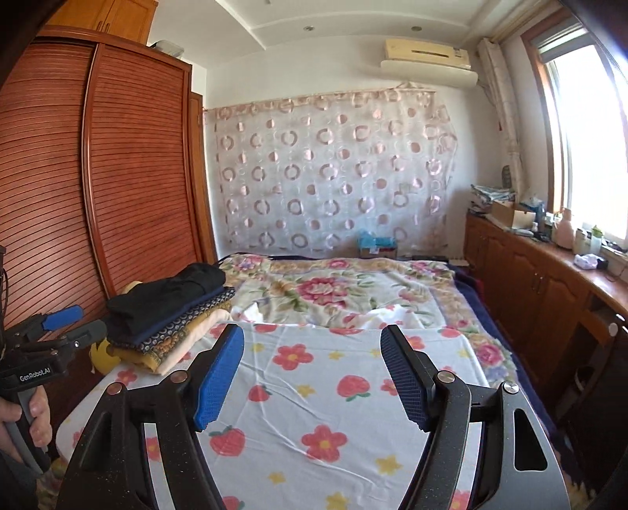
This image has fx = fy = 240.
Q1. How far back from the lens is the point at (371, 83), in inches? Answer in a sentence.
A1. Looking through the camera, the point at (371, 83) is about 63.1 in away.

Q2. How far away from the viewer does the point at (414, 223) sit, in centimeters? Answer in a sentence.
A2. Along the camera's viewing axis, the point at (414, 223) is 194.2 cm out.

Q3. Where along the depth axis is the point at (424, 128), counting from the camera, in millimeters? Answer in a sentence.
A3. The estimated depth of the point at (424, 128) from the camera is 1641 mm.

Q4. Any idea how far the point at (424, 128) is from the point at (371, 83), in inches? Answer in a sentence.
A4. A string stretched from the point at (424, 128) to the point at (371, 83) would measure 23.5 in.

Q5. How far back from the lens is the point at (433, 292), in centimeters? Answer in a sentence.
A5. The point at (433, 292) is at a depth of 104.4 cm.

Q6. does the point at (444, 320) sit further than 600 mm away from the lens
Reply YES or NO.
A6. YES.

